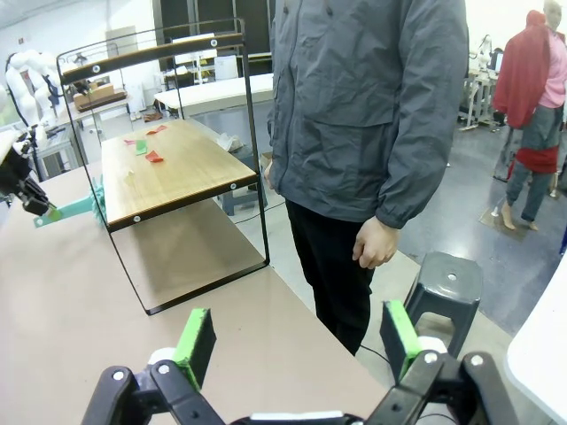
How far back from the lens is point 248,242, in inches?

approx. 22.4in

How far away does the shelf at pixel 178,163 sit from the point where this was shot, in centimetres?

approx. 47.1cm

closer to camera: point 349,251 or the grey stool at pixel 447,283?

point 349,251

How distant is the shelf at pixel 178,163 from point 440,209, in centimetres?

approx. 210.8cm

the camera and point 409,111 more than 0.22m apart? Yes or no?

yes

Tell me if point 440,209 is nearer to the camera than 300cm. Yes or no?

yes

